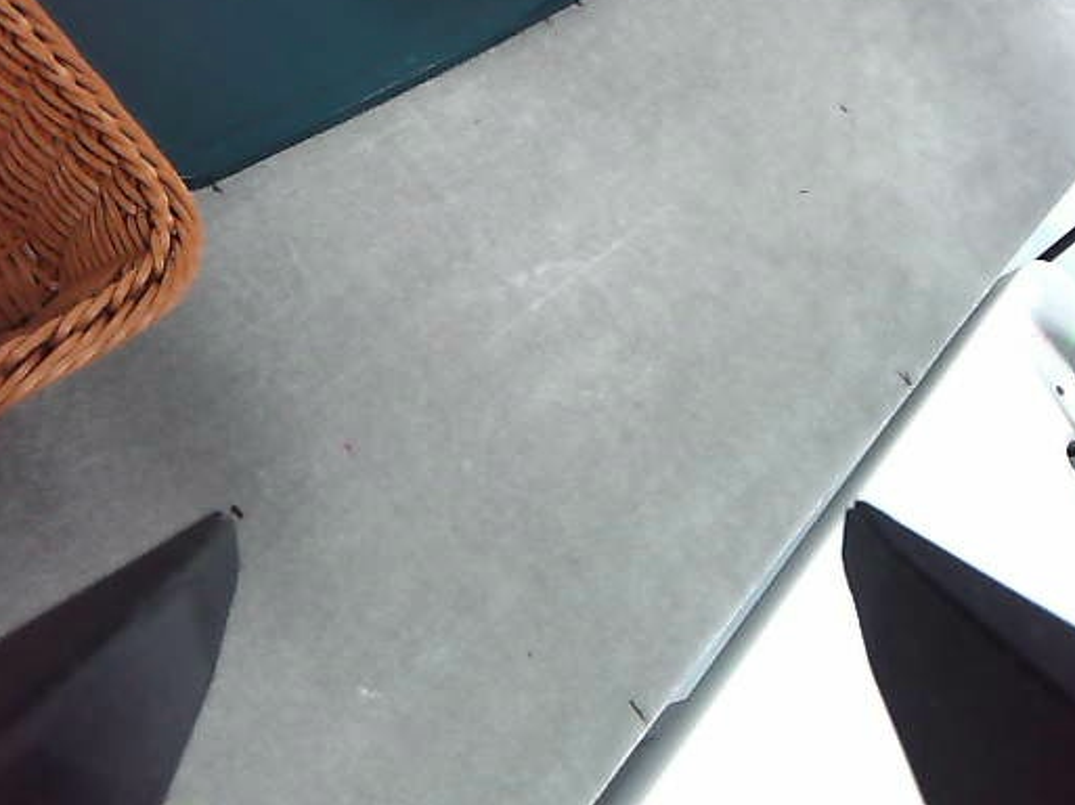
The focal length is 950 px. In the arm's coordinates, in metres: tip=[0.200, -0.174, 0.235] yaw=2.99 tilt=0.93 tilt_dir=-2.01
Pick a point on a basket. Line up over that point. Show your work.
Basket: at (5, 221)
Going straight down, the gripper lands at: (304, 726)
Error right in the image ≈ -0.118 m
Error up in the image ≈ 0.145 m
Image right, in the arm's axes = (cos(yaw), sin(yaw)) = (cos(2.99), sin(2.99)) = (-0.989, 0.151)
Image up, in the arm's axes = (-sin(yaw), cos(yaw)) = (-0.151, -0.989)
Move = error right * image right + error up * image up = -0.118 * (-0.989, 0.151) + 0.145 * (-0.151, -0.989) = (0.095, -0.161) m
New position = tip + move = (0.200, -0.174) + (0.095, -0.161) = (0.295, -0.335) m
Length of the move = sqrt(0.095^2 + (-0.161)^2) = 0.187 m
Lined up already (within 0.02 m)? 0.187 >= 0.02, so no
